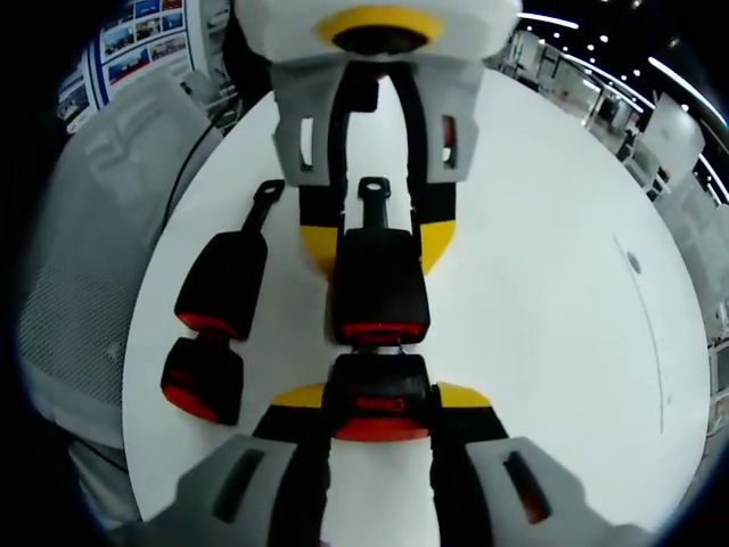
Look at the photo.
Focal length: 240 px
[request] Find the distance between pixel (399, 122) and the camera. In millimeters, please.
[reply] The camera sees pixel (399, 122) at a depth of 295 mm.
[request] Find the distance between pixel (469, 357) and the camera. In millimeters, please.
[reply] The camera sees pixel (469, 357) at a depth of 138 mm.
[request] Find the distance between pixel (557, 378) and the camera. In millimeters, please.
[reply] The camera sees pixel (557, 378) at a depth of 127 mm.
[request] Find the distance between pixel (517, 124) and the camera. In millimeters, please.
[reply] The camera sees pixel (517, 124) at a depth of 363 mm.
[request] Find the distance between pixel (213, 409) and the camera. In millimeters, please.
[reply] The camera sees pixel (213, 409) at a depth of 92 mm.
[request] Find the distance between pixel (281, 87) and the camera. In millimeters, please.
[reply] The camera sees pixel (281, 87) at a depth of 72 mm.
